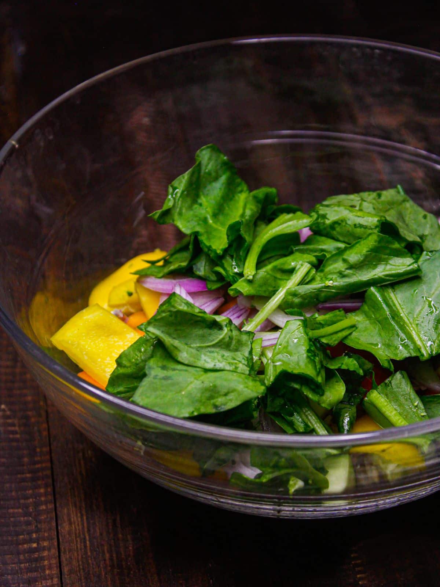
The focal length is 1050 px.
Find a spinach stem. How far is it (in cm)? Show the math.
Position in the image: (278, 297)
Edge pixels: (248, 330), (308, 264)
Apparent size = sqrt((308 - 248)**2 + (330 - 264)**2) = 89 px
Physical size ~ 4.0 cm
Distance = focal length * physical size / apparent size = 1050 * 4.0 / 89 = 47.2 cm
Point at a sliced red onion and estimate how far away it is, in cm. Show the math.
Position in the image: (172, 283)
Edge pixels: (139, 282), (206, 285)
Apparent size = sqrt((206 - 139)**2 + (285 - 282)**2) = 67 px
Physical size ~ 3.2 cm
Distance = focal length * physical size / apparent size = 1050 * 3.2 / 67 = 50.1 cm
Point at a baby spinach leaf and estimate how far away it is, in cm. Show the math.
Position in the image: (354, 271)
Edge pixels: (284, 298), (407, 251)
Apparent size = sqrt((407 - 284)**2 + (298 - 251)**2) = 132 px
Physical size ~ 5.9 cm
Distance = focal length * physical size / apparent size = 1050 * 5.9 / 132 = 46.9 cm
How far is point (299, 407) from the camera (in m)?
0.43
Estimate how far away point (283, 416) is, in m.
0.43
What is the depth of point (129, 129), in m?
0.55
